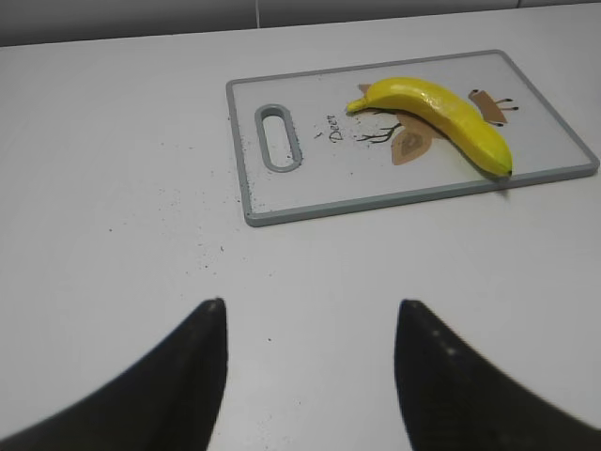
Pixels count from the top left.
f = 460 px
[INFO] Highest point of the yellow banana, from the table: 3.9 cm
